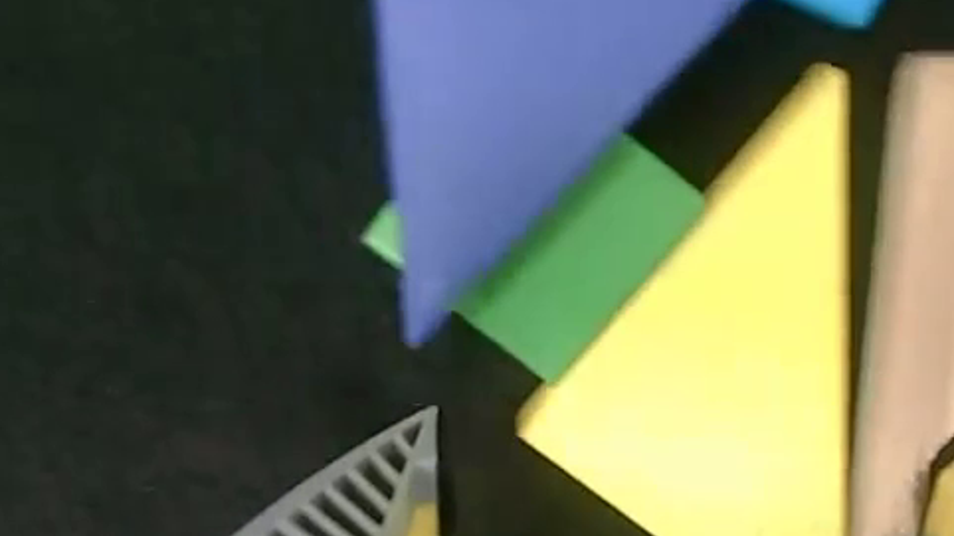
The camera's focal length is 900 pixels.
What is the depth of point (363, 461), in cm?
11.1
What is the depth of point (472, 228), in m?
0.116
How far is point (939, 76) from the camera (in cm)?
12.0
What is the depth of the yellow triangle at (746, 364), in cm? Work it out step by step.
Real size ≈ 4.0 cm
Endpoints: (574, 364), (846, 364)
Size in pixels = 846 - 574 = 272 px
Distance = focal length × real size / size in pixels = 900 × 4.0 / 272 = 13.2 cm
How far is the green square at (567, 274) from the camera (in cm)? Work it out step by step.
Real size ≈ 3.4 cm
Endpoints: (503, 345), (666, 166)
Size in pixels = √((666 - 503)² + (345 - 166)²) = 242 px
Distance = focal length × real size / size in pixels = 900 × 3.4 / 242 = 12.6 cm
